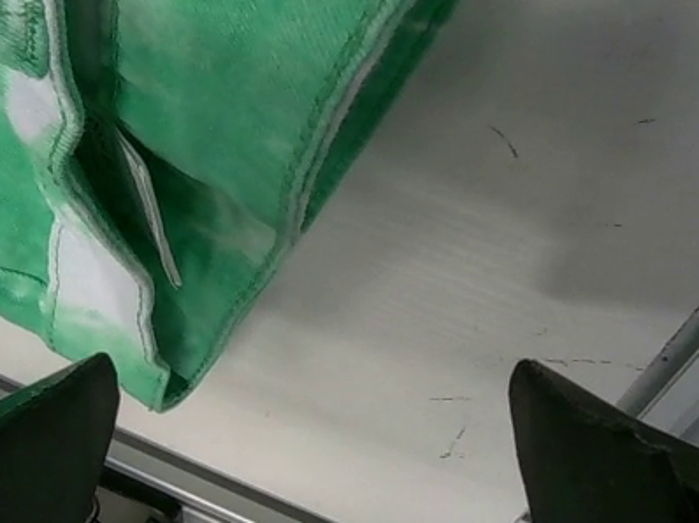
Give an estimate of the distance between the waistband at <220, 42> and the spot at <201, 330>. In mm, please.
95 mm
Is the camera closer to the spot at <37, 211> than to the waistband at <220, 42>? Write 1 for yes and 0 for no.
0
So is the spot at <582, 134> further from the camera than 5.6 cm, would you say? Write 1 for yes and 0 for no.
1
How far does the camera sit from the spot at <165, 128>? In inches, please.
4.6 in
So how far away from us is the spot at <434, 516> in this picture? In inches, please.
9.8 in
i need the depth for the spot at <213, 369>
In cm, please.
23.5 cm
